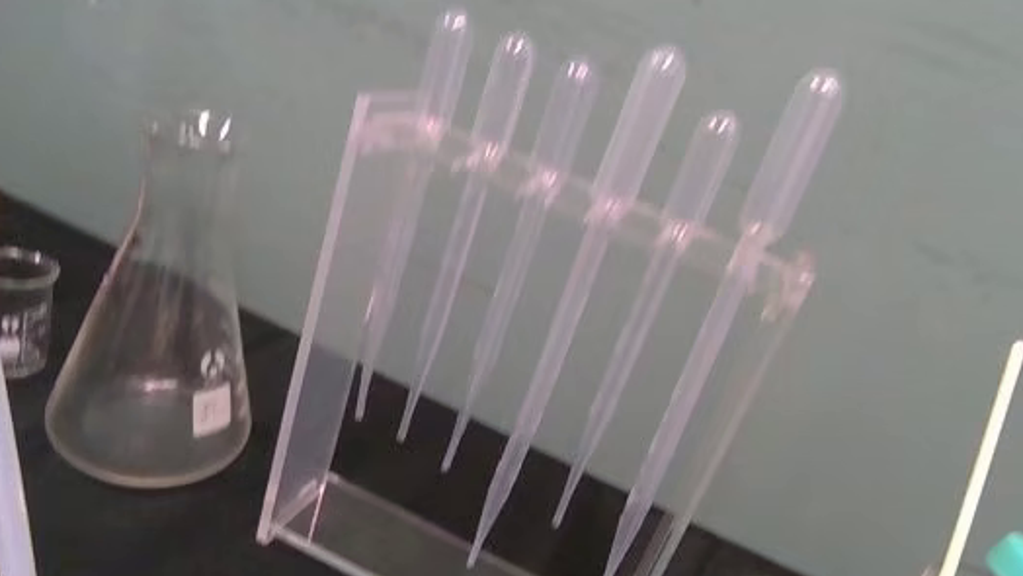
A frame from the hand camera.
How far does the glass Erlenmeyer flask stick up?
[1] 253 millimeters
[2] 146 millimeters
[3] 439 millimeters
[2] 146 millimeters
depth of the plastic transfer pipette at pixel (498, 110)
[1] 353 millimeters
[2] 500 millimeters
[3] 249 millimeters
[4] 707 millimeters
[3] 249 millimeters
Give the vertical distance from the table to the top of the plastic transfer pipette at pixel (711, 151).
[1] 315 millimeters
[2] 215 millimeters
[2] 215 millimeters
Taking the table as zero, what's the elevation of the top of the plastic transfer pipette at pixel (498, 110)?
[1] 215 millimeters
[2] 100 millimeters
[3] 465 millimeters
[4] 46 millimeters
[1] 215 millimeters
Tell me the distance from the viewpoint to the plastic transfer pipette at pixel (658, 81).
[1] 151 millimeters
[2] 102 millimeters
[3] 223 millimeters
[3] 223 millimeters
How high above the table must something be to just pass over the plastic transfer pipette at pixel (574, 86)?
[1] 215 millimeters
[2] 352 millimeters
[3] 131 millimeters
[1] 215 millimeters
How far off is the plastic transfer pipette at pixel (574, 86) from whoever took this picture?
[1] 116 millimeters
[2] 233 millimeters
[2] 233 millimeters
